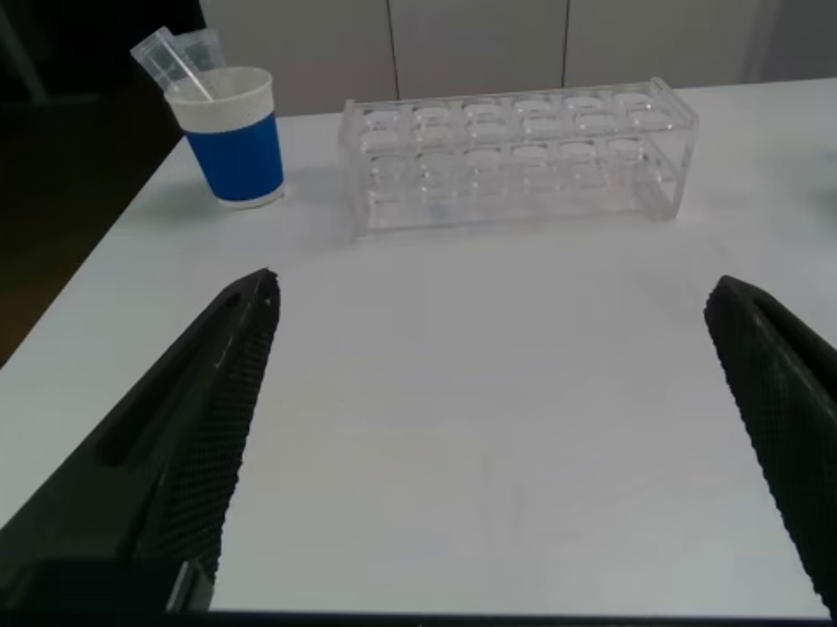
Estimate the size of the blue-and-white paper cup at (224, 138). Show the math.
Physical size ≈ 10.5 cm
Edges: (216, 70), (233, 205)
Apparent size = √((233 - 216)² + (205 - 70)²) = 136 px
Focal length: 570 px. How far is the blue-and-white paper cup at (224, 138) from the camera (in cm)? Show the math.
Depth = focal length × physical size / apparent size = 570 × 10.5 / 136 = 44.0 cm
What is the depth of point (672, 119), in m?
0.37
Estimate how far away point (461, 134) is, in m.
0.39
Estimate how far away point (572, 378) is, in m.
0.30
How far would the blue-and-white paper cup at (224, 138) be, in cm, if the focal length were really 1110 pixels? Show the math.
Depth = focal length × physical size / apparent size = 1110 × 10.5 / 136 = 85.7 cm
